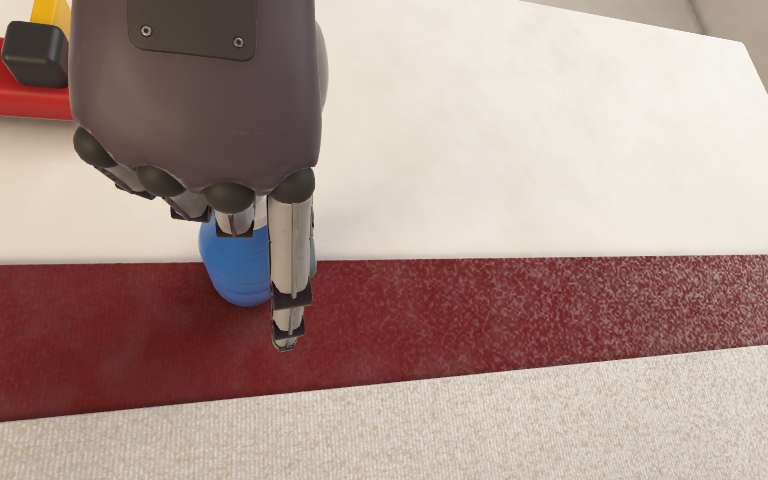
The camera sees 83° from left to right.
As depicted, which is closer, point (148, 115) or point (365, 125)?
point (148, 115)

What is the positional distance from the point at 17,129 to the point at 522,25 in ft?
2.08

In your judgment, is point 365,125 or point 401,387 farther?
point 365,125

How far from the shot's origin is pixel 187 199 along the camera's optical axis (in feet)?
0.52

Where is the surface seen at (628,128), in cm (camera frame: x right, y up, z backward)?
(35.5, 16.2, -63.0)

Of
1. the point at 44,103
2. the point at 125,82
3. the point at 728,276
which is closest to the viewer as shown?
the point at 125,82

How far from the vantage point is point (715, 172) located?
65.0cm

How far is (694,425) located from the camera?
0.47 meters

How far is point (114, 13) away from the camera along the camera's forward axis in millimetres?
119

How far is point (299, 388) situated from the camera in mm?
377

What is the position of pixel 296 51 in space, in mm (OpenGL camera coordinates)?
(-27, 59, -136)

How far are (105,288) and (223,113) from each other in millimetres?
307

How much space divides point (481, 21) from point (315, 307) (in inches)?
18.89

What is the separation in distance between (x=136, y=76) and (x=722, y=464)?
0.62 meters

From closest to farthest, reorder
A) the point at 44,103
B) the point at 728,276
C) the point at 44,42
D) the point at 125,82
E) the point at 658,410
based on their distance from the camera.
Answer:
the point at 125,82 < the point at 44,42 < the point at 44,103 < the point at 658,410 < the point at 728,276

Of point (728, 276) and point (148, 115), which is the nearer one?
point (148, 115)

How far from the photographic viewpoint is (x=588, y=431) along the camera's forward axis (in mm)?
433

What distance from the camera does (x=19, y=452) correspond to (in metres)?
0.31

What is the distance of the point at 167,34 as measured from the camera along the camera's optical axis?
121mm

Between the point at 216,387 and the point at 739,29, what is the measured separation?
2687 millimetres

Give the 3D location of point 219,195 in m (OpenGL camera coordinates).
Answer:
(-0.053, 0.014, -0.139)

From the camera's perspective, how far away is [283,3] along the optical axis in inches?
5.18

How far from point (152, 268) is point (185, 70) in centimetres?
30.0
